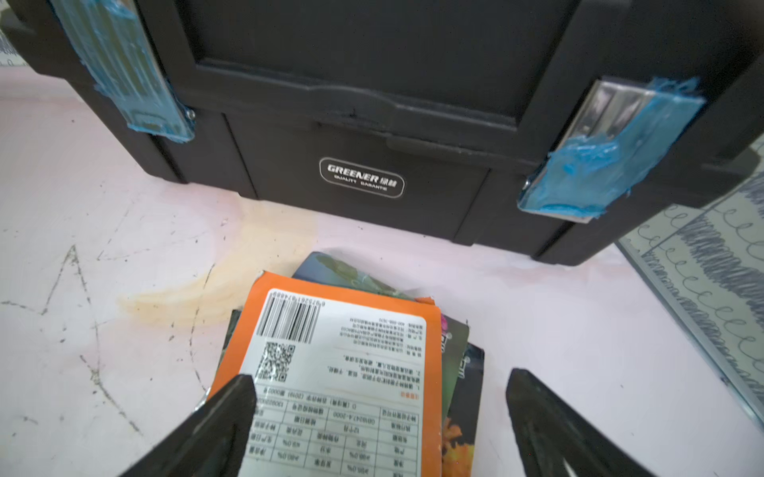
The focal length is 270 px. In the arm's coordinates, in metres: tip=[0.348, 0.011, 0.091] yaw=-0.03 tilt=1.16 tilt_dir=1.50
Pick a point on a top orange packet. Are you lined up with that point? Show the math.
Top orange packet: at (338, 351)
Going straight down, the gripper lands at: (370, 410)
Error right in the picture ~ -0.018 m
Error up in the picture ~ 0.024 m
Picture right, in the arm's axes = (cos(yaw), sin(yaw)) = (cos(-0.03), sin(-0.03)) = (1.000, -0.030)
Picture up, in the arm's axes = (-sin(yaw), cos(yaw)) = (0.030, 1.000)
Move = error right * picture right + error up * picture up = -0.018 * (1.000, -0.030) + 0.024 * (0.030, 1.000) = (-0.017, 0.025) m
Target = tip + move = (0.348, 0.011) + (-0.017, 0.025) = (0.331, 0.036) m
Distance to move = sqrt((-0.017)**2 + 0.025**2) = 0.030 m
Lined up (within 0.02 m)? 0.030 >= 0.02, so no
